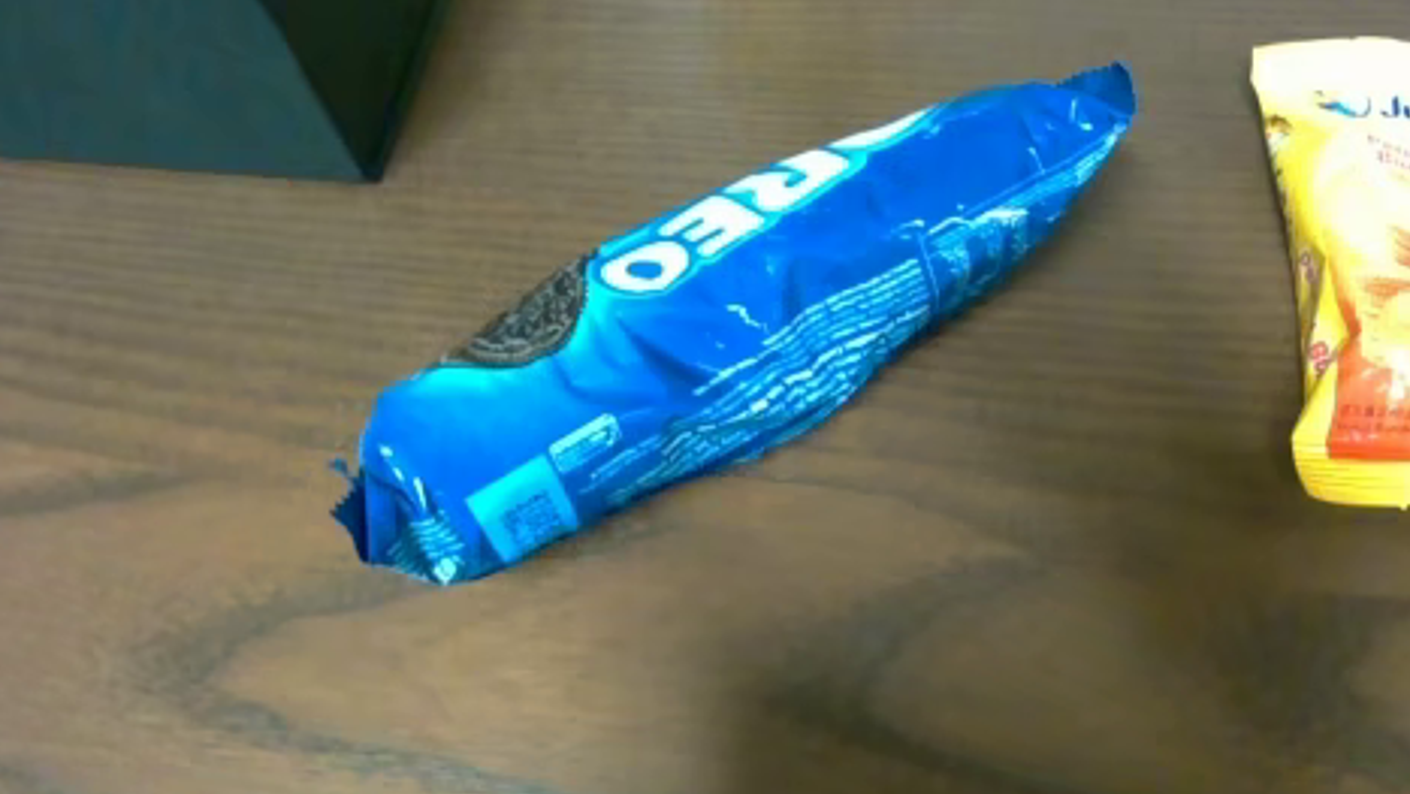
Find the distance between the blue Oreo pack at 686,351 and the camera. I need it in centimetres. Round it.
Estimated at 19cm.

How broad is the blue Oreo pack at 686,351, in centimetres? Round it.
Probably around 5cm.

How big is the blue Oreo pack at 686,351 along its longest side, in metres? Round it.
It's 0.17m long.

